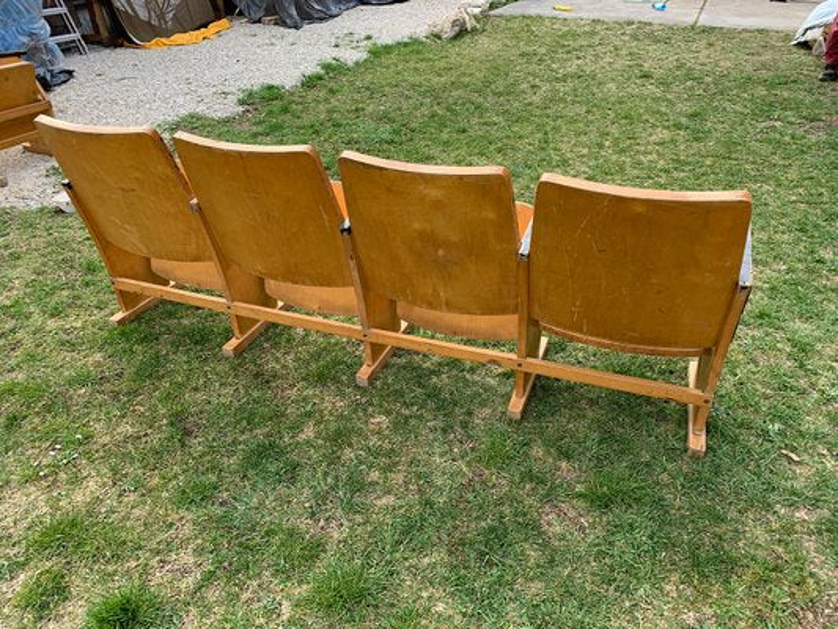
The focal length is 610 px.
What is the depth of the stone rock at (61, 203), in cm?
401.2
